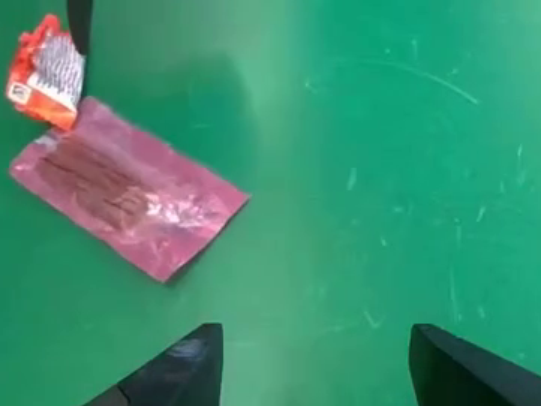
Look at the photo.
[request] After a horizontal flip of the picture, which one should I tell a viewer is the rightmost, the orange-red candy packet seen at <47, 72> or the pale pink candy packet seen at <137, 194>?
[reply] the orange-red candy packet
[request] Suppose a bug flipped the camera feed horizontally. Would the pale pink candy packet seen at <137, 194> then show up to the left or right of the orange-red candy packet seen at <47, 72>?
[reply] left
